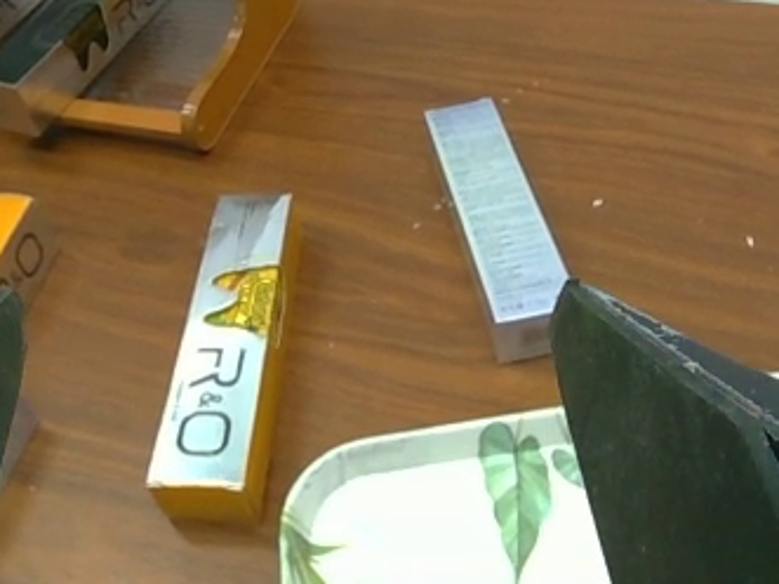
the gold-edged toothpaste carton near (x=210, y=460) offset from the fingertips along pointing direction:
10.0 centimeters
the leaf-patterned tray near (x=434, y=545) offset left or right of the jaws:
right 6.5 centimeters
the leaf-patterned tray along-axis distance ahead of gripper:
6.5 centimeters
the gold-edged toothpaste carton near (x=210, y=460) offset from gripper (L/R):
left 3.8 centimeters
